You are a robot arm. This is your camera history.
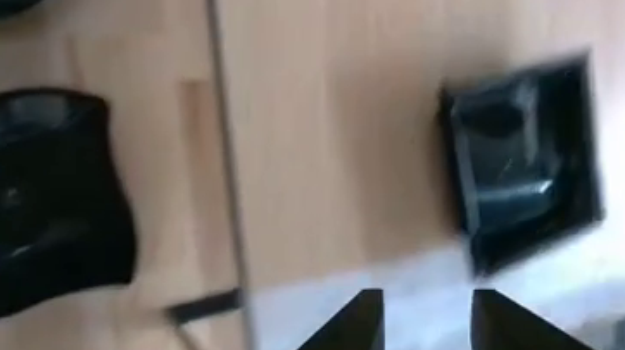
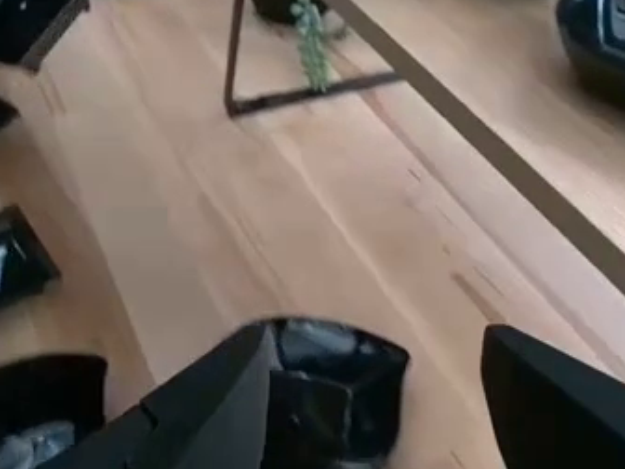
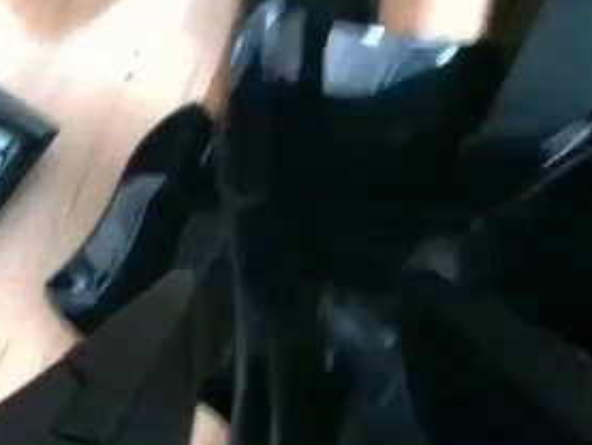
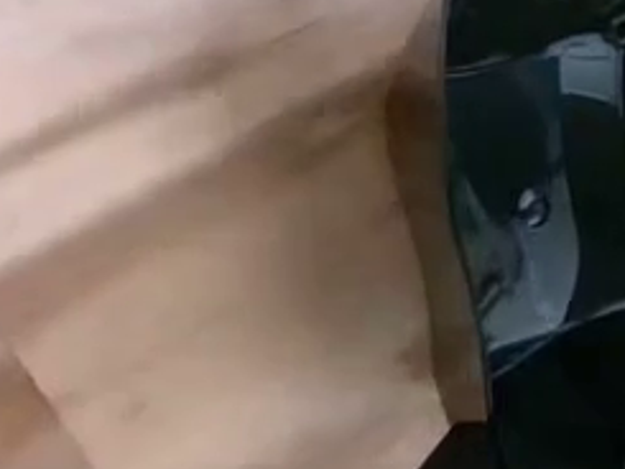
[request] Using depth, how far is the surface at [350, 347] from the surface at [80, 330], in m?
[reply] 0.043 m.
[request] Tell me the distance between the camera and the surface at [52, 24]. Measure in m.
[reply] 0.106 m.
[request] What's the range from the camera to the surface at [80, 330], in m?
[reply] 0.111 m.
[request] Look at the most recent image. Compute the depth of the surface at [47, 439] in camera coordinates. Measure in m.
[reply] 0.111 m.
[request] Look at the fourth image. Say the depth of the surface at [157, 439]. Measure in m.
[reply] 0.118 m.
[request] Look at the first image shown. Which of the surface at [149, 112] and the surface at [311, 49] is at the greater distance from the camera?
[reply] The surface at [149, 112].
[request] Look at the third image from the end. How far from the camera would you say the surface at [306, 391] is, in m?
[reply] 0.267 m.
